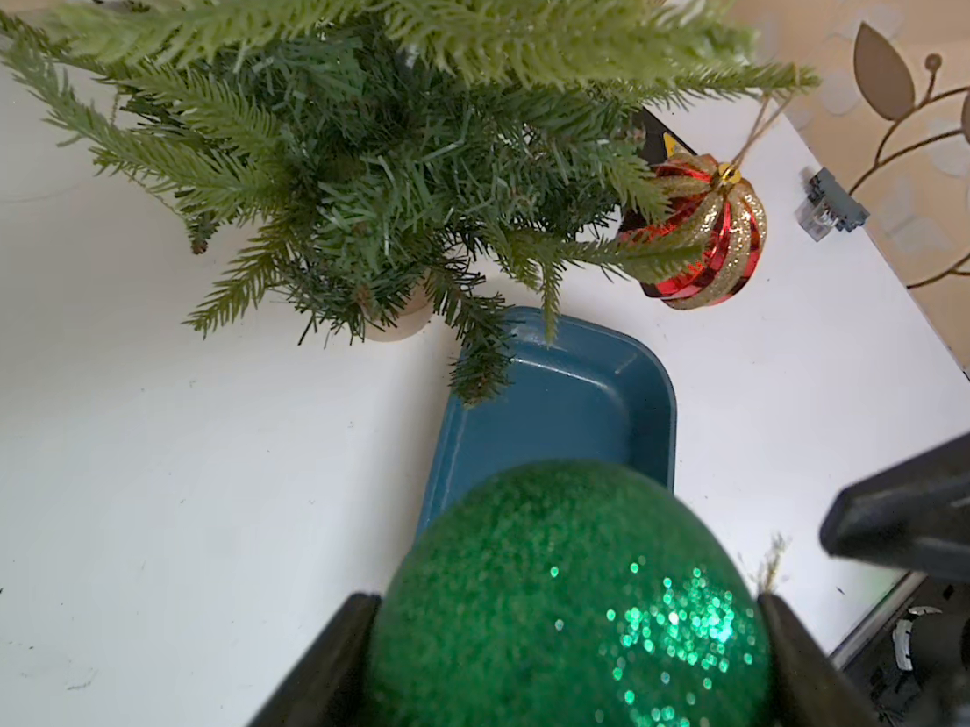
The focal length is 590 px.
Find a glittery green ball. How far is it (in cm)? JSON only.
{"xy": [565, 684], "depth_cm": 6.5}
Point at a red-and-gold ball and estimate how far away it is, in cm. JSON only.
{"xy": [717, 213], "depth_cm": 27.2}
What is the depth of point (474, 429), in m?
0.44
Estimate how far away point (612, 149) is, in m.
0.22
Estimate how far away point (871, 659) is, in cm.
46.3
